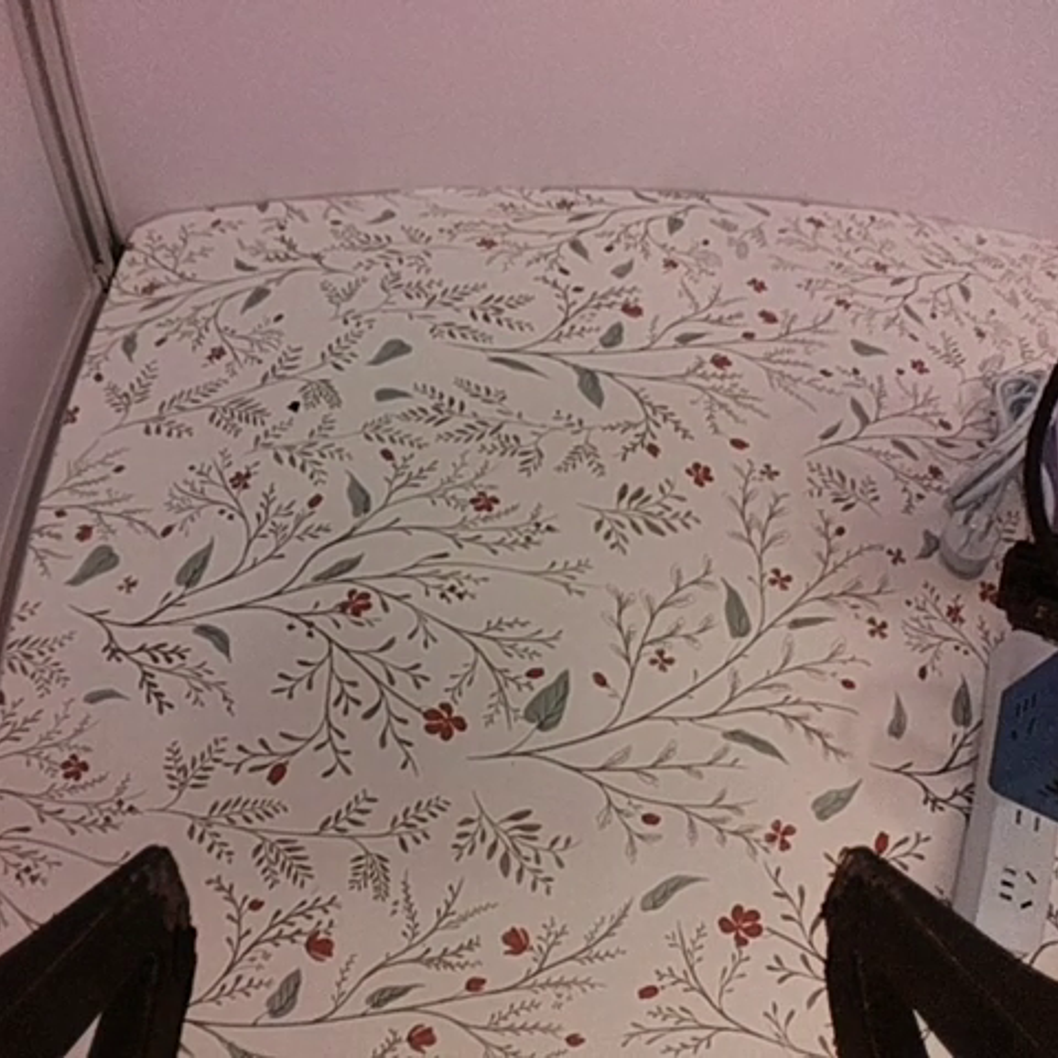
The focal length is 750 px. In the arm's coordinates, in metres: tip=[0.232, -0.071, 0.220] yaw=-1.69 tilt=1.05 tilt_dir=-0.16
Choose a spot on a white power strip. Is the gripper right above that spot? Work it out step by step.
White power strip: pixel (1008, 847)
Where the gripper would land: (469, 956)
Offset right in the image ≈ 0.249 m
Offset up in the image ≈ 0.023 m
Image right, in the arm's axes = (cos(yaw), sin(yaw)) = (cos(-1.69), sin(-1.69)) = (-0.119, -0.993)
Image up, in the arm's axes = (-sin(yaw), cos(yaw)) = (0.993, -0.119)
Move = offset right * image right + offset up * image up = 0.249 * (-0.119, -0.993) + 0.023 * (0.993, -0.119) = (-0.007, -0.250) m
New position = tip + move = (0.232, -0.071) + (-0.007, -0.250) = (0.225, -0.321) m
Distance to move = sqrt((-0.007)^2 + (-0.250)^2) = 0.250 m
Lined up (within 0.02 m)? 0.250 >= 0.02, so no
